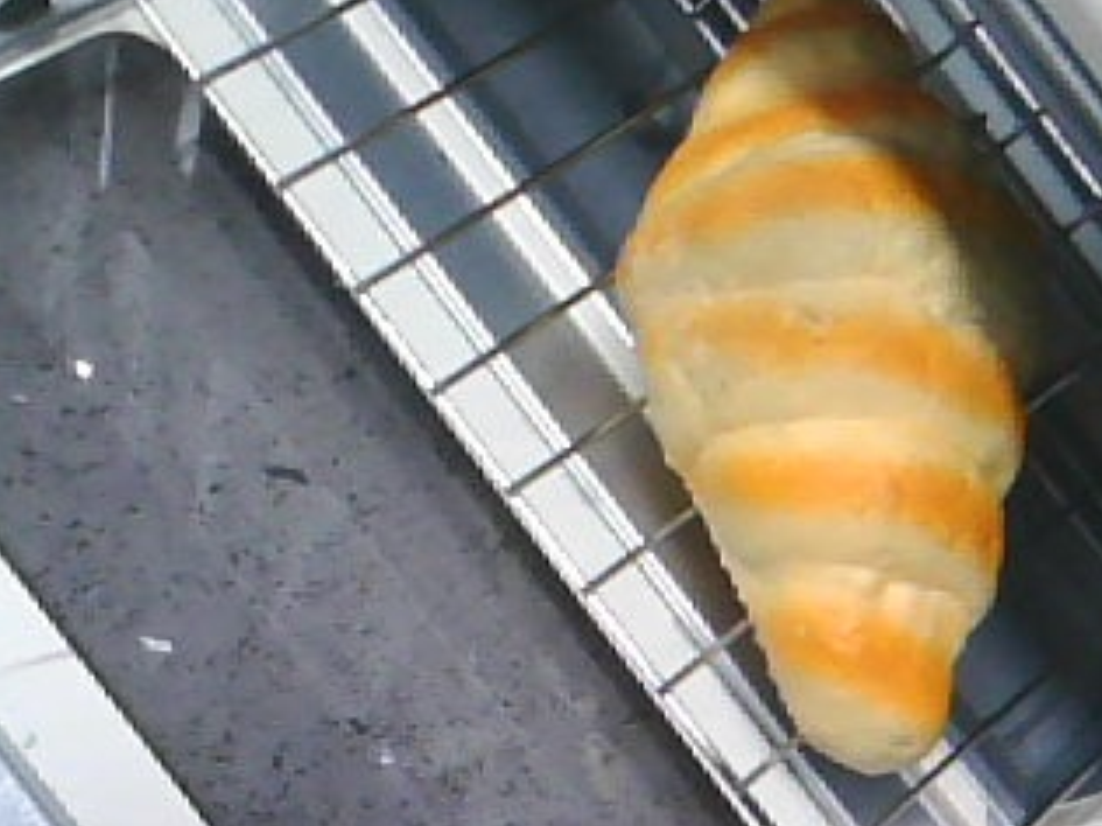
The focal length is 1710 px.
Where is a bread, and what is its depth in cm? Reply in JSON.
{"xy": [827, 264], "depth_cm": 28.4}
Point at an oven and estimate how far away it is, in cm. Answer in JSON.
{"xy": [103, 257], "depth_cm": 36.6}
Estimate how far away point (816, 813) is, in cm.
35.4
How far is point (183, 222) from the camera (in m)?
0.375
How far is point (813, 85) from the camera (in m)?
0.300
